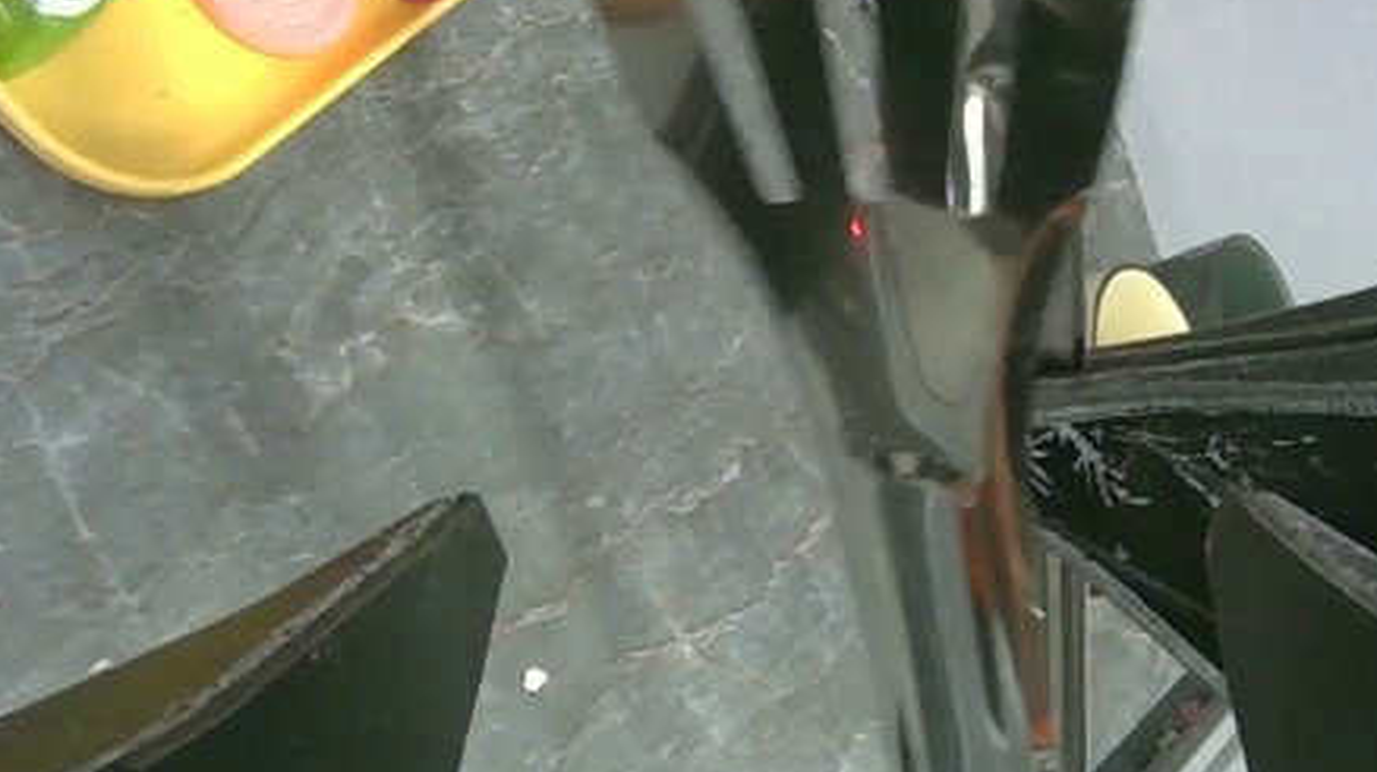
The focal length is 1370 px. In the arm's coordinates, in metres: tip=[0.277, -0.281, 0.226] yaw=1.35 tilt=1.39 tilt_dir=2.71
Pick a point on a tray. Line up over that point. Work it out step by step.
Tray: at (152, 111)
Where the gripper would land: (61, 727)
Error right in the image ≈ -0.014 m (as if seen from straight overhead; perspective puts the point's pixel right of the landing spot)
Error up in the image ≈ 0.139 m
Image right, in the arm's axes = (cos(yaw), sin(yaw)) = (cos(1.35), sin(1.35)) = (0.219, 0.976)
Image up, in the arm's axes = (-sin(yaw), cos(yaw)) = (-0.976, 0.219)
Move = error right · image right + error up · image up = -0.014 · (0.219, 0.976) + 0.139 · (-0.976, 0.219) = (-0.139, 0.017) m
Target = tip + move = (0.277, -0.281) + (-0.139, 0.017) = (0.138, -0.264) m
Length of the move = √((-0.139)² + 0.017²) = 0.140 m
Lined up before the move (within 0.02 m)? 0.140 ≥ 0.02, so no
